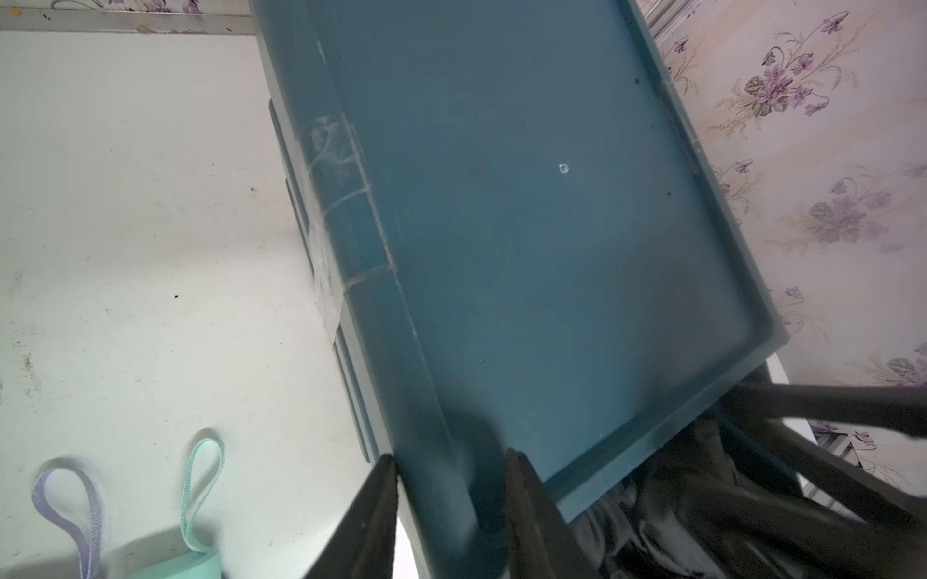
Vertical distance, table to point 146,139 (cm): 0
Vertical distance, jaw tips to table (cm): 22
